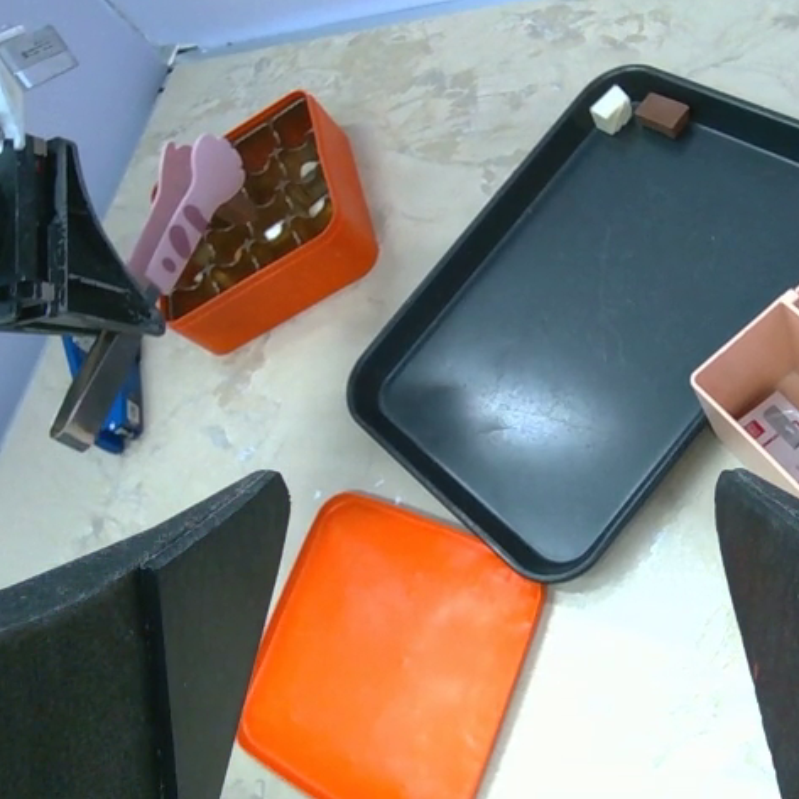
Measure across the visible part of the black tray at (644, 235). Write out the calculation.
Actual size ≈ 34.1 cm
Edges: (443, 503), (757, 107)
Apparent size = √((757 - 443)² + (503 - 107)²) = 505 px
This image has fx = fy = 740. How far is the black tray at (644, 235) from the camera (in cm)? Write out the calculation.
Depth = focal length × actual size / apparent size = 740 × 34.1 / 505 = 50.0 cm
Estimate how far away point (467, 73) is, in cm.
65.9
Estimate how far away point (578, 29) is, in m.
0.622
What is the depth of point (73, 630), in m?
0.076
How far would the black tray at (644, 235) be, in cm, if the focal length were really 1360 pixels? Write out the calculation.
Depth = focal length × actual size / apparent size = 1360 × 34.1 / 505 = 91.8 cm
